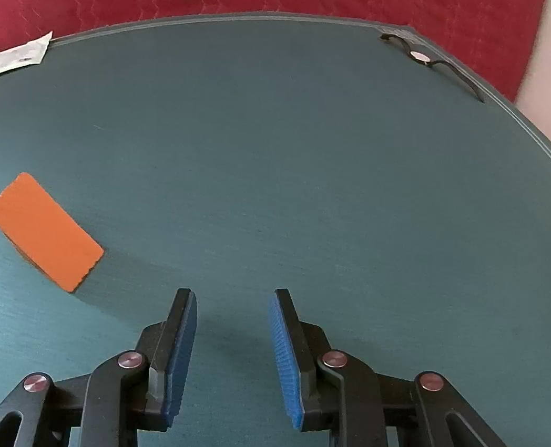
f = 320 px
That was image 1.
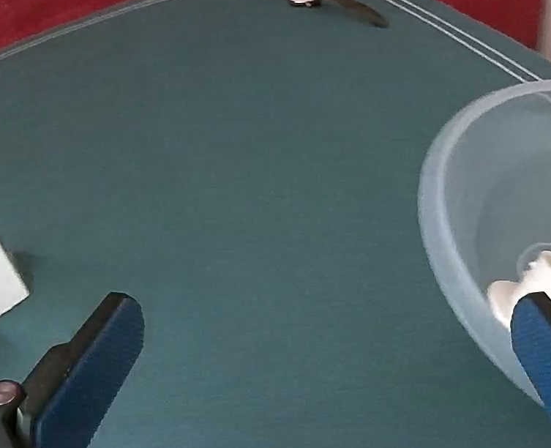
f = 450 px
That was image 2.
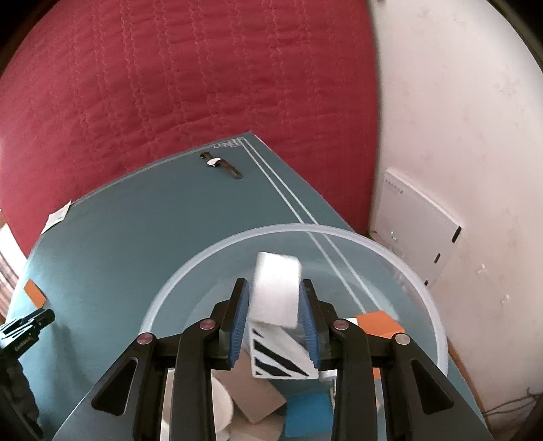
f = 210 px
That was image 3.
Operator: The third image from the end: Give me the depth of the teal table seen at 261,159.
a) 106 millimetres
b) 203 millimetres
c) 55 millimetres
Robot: b)
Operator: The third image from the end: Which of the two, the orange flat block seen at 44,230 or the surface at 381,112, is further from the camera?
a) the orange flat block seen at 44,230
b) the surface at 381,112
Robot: b)
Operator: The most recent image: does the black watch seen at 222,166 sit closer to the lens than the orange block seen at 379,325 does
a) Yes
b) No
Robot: b)
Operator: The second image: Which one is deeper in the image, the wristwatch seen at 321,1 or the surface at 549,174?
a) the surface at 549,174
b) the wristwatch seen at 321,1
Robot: b)
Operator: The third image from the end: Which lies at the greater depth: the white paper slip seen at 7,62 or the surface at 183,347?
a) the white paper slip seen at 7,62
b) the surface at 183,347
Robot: a)
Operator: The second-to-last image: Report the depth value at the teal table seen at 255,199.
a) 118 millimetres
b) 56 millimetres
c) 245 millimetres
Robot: c)
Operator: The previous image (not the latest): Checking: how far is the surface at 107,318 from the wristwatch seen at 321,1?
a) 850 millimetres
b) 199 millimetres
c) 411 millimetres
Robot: c)
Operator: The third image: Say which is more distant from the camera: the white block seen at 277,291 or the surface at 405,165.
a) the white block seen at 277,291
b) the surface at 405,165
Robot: b)
